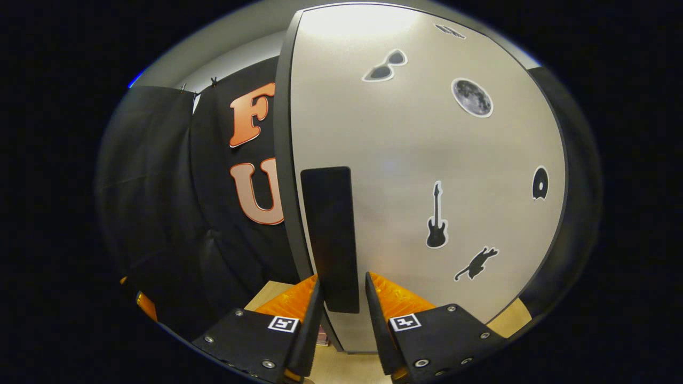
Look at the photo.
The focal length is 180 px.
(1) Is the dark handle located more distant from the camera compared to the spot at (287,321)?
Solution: yes
